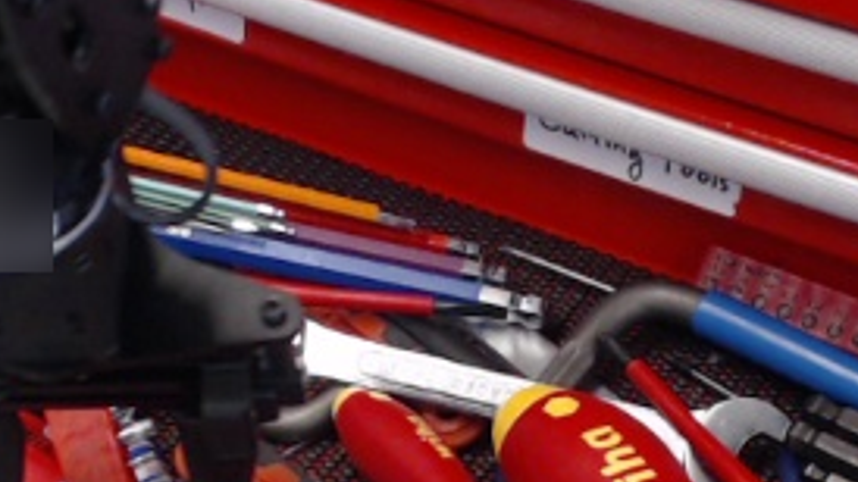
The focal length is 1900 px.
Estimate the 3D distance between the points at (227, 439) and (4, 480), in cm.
6.8
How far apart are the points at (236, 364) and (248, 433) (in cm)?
1.6
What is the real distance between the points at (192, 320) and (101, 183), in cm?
4.6
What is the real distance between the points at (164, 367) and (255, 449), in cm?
2.6
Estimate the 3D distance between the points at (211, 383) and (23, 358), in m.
0.039
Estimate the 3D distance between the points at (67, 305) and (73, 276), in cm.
0.9
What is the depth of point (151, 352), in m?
0.387
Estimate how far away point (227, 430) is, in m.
0.403
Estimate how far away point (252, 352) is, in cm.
40.8
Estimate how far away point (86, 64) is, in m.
0.325
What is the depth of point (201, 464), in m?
0.415
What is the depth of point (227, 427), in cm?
40.2
